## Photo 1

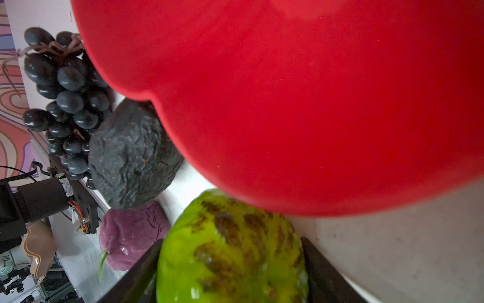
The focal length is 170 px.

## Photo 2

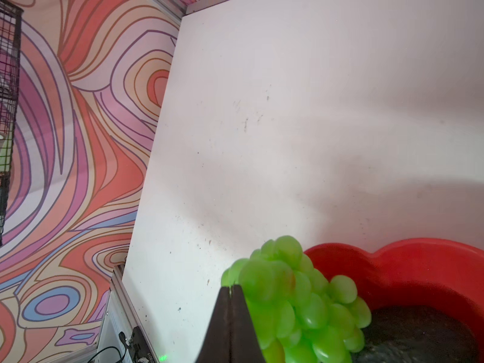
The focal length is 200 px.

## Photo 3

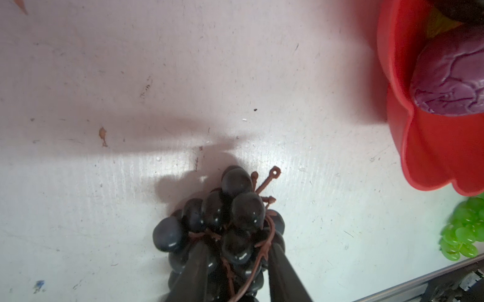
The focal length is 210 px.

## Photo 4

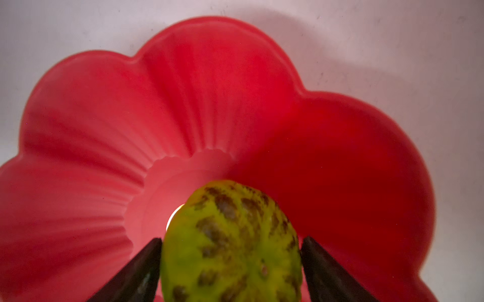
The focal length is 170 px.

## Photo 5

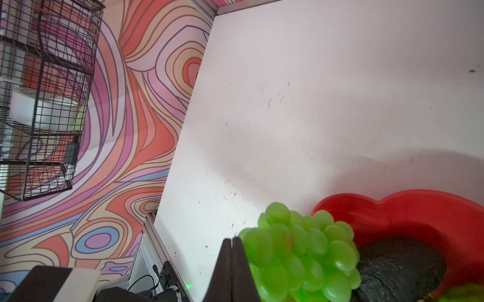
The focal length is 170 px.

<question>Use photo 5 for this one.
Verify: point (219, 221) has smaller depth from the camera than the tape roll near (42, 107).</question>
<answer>no</answer>
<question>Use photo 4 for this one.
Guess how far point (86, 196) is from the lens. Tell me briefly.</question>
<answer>Roughly 13.0 cm.</answer>
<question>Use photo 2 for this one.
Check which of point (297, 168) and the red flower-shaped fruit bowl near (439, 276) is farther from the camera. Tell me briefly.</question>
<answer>Point (297, 168) is the more distant one.</answer>
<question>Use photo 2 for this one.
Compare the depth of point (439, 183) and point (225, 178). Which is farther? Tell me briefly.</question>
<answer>Point (225, 178), by depth.</answer>
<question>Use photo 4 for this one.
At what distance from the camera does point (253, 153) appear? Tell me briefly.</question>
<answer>I'd estimate 12.0 cm.</answer>
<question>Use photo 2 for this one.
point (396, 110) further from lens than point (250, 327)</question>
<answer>yes</answer>
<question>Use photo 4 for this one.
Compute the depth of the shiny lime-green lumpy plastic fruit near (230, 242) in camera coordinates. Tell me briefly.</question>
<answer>Looks like 6.8 cm.</answer>
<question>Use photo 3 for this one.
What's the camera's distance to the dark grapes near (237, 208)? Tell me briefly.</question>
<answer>That's 10.7 cm.</answer>
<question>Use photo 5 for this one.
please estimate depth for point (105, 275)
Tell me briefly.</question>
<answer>Estimated at 65.4 cm.</answer>
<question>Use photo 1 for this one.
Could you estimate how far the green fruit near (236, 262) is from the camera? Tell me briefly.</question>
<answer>Around 5.9 cm.</answer>
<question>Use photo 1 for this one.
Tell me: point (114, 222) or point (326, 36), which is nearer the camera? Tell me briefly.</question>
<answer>Point (326, 36) is closer.</answer>
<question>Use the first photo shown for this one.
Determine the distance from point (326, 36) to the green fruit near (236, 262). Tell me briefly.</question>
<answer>Best guess: 8.7 cm.</answer>
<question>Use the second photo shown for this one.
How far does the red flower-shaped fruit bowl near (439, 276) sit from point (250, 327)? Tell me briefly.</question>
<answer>I get 16.7 cm.</answer>
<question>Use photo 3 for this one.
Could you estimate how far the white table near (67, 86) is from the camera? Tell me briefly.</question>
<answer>10.1 cm, roughly.</answer>
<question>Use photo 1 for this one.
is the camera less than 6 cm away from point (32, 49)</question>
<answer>no</answer>
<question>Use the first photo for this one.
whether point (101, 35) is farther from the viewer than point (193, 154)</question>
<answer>yes</answer>
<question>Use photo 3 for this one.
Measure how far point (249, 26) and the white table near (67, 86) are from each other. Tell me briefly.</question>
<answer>Around 10.1 cm.</answer>
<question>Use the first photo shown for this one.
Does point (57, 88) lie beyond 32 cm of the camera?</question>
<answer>no</answer>
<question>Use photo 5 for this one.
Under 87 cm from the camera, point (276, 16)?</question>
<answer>yes</answer>
